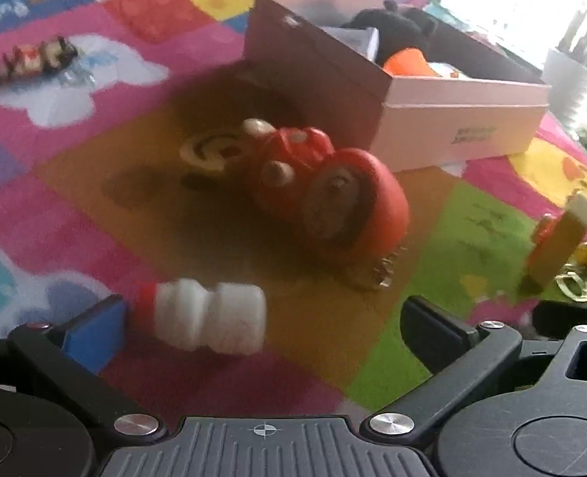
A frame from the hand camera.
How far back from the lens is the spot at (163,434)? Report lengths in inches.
2.5 in.
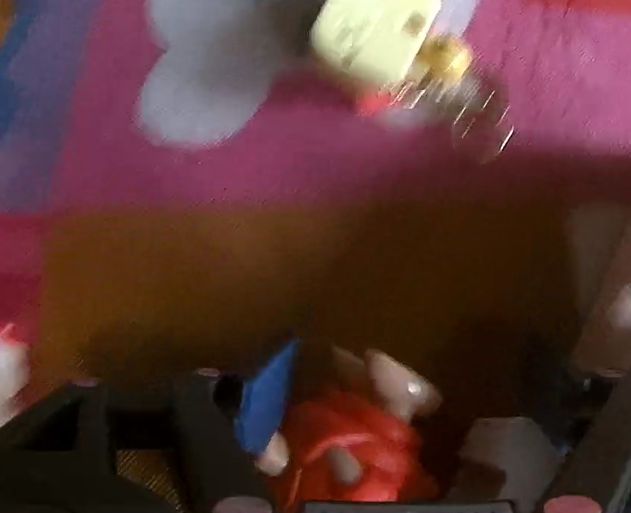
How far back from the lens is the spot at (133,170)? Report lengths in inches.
7.9 in.
